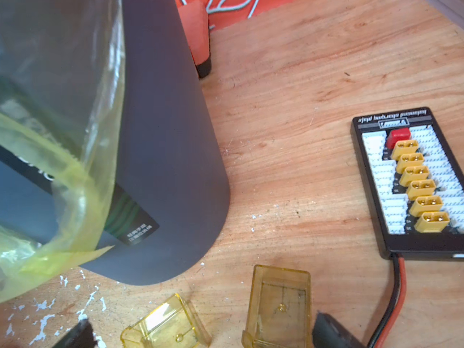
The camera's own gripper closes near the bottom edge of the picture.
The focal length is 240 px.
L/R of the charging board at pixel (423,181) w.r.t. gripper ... right
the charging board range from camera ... 20.0 centimeters
